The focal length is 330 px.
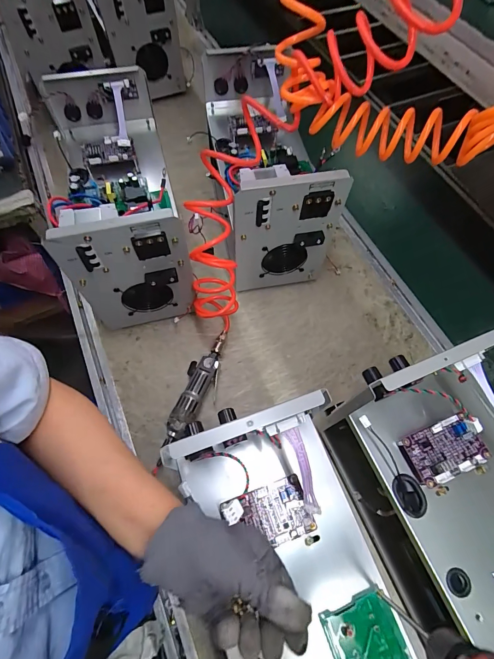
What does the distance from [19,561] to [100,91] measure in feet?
2.281

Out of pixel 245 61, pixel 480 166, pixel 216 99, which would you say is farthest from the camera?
pixel 480 166

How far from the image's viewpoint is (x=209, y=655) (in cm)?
46.2

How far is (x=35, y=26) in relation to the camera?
2.417 feet

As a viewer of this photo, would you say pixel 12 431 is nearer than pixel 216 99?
Yes

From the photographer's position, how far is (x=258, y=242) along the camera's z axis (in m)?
0.570

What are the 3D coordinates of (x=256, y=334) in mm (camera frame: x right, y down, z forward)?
(20, 10, 677)

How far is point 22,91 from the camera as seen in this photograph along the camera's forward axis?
1.122 m

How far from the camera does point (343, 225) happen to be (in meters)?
0.797

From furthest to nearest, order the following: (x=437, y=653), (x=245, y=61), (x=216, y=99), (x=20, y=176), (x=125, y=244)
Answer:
1. (x=20, y=176)
2. (x=216, y=99)
3. (x=245, y=61)
4. (x=125, y=244)
5. (x=437, y=653)

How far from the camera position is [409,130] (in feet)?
1.417

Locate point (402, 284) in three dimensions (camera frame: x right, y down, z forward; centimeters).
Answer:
(34.7, -10.0, 73.5)

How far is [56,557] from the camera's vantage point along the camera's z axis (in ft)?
0.948

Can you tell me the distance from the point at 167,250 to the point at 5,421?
30.4 centimetres

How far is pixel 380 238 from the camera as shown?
2.755ft

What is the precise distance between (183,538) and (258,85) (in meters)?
0.779

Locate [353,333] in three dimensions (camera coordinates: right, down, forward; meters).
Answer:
(0.222, 0.008, 0.688)

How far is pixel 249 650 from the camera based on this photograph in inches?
9.33

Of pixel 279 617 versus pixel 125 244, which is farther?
pixel 125 244

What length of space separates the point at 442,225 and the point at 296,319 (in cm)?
48.4

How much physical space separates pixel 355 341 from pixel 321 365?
90mm

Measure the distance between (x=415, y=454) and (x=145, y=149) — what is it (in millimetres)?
772

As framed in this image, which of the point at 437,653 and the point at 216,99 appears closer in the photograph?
the point at 437,653
